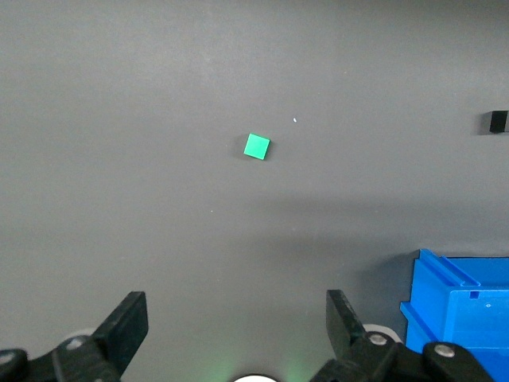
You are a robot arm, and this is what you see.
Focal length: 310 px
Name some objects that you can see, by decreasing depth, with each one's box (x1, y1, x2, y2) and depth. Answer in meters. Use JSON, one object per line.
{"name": "green cube", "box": [244, 134, 270, 160], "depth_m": 0.537}
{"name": "blue plastic bin", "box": [401, 249, 509, 382], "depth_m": 0.462}

